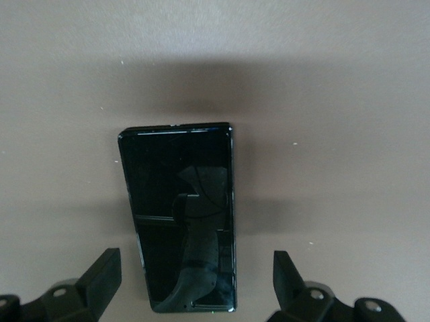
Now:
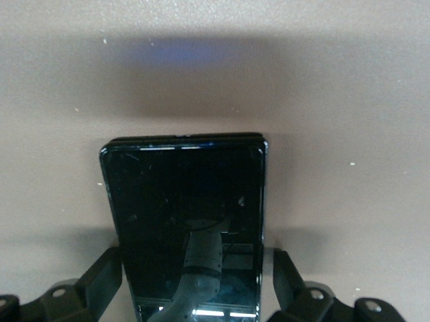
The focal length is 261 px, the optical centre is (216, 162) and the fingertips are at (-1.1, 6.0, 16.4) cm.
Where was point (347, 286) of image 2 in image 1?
[303, 241]
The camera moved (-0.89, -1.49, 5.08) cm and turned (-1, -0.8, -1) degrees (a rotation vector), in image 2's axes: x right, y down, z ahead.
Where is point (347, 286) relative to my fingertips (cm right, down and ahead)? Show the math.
Same point in image 1: (303, 241)
Lens distortion: small
With the camera's turn undone = (303, 241) rotated by (1, 0.8, 1) degrees = (305, 238)
Shift in y = 238 - 286 = -48 px
Pixels from centre = 238 - 162 = 76 px
Depth = (focal length × move down - pixels from centre × move ahead) / shift = (261 × (-1.49) - 76 × 5.08) / (-48) = (-388.89 - 386.08) / (-48) = -774.97 / (-48) = 16.1 cm
Right of the camera ≈ 8.2 cm
Down from the camera ≈ 7.8 cm
Offset = (right, down, depth) - fingertips = (8.2, 7.8, 16.1) - (-1.1, 6.0, 16.4) = (9.3, 1.8, -0.3) cm
Between the fingers? no
